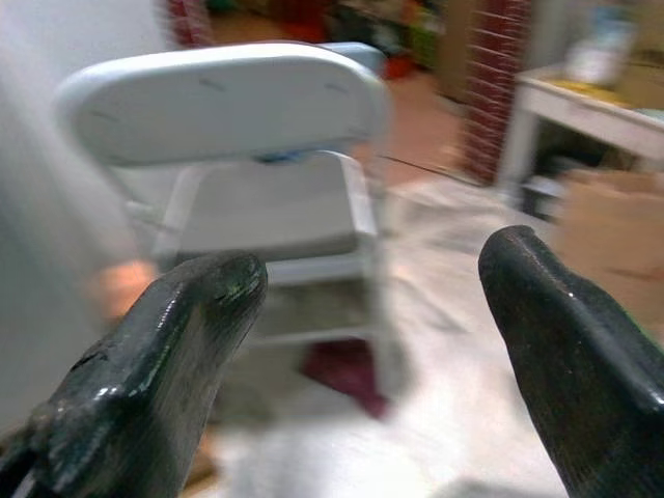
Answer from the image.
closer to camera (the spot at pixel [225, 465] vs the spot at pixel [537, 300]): the spot at pixel [537, 300]
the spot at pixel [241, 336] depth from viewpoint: 9.6 cm
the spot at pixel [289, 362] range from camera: 96.1 cm
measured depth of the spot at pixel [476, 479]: 75.8 cm
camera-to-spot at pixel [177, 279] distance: 7.4 cm
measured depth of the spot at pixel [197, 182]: 84.7 cm
